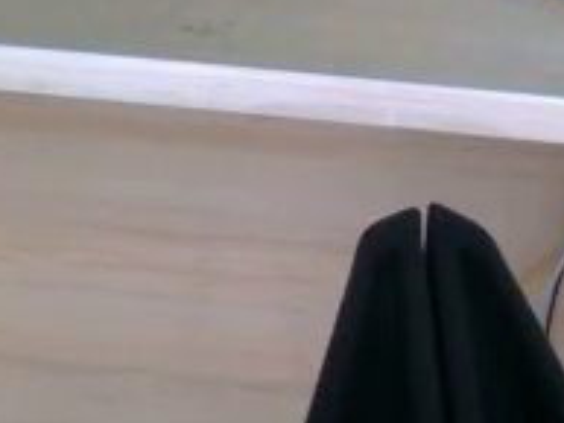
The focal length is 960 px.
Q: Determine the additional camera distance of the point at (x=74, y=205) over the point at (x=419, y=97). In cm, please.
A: 63 centimetres
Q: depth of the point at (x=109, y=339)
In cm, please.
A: 108 centimetres
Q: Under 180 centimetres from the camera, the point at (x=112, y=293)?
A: yes
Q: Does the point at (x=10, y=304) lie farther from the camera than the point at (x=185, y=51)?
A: yes
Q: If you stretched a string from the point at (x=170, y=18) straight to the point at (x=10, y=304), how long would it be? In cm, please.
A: 74 centimetres
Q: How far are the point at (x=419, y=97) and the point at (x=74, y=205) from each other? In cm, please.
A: 68 centimetres
